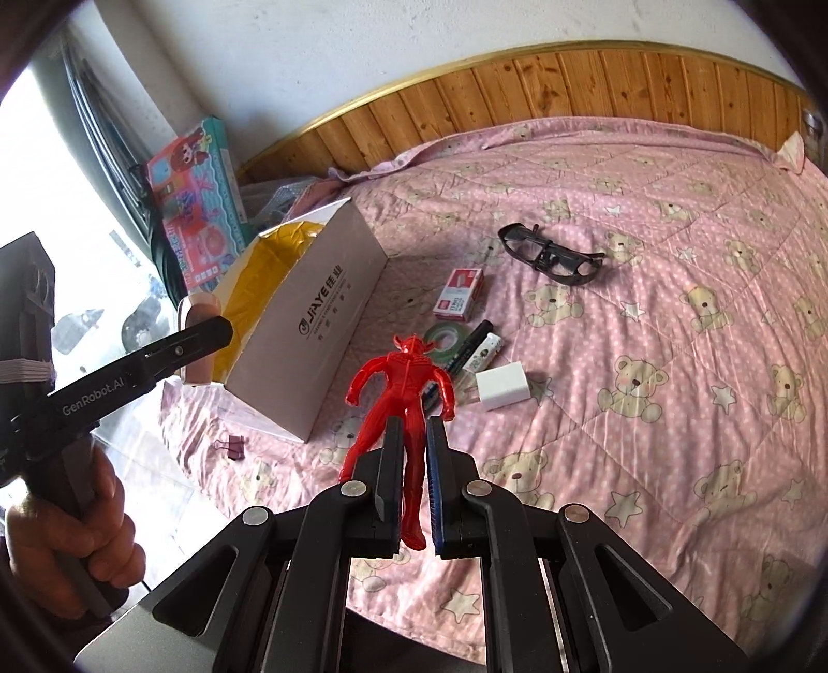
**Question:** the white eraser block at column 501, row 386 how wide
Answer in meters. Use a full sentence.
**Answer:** The width of the white eraser block at column 501, row 386 is 0.04 meters.

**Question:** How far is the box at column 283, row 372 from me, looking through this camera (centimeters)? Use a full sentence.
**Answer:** The distance between the lens and the box at column 283, row 372 is 31 centimeters.

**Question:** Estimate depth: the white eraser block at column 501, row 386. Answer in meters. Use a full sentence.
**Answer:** Measured from the camera, the white eraser block at column 501, row 386 is 0.26 meters away.

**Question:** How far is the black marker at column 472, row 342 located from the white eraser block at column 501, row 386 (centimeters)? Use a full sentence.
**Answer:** As the crow flies, the black marker at column 472, row 342 to the white eraser block at column 501, row 386 is 7 centimeters.

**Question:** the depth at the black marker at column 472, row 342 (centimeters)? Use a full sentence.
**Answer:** The z-distance from the camera to the black marker at column 472, row 342 is 31 centimeters.

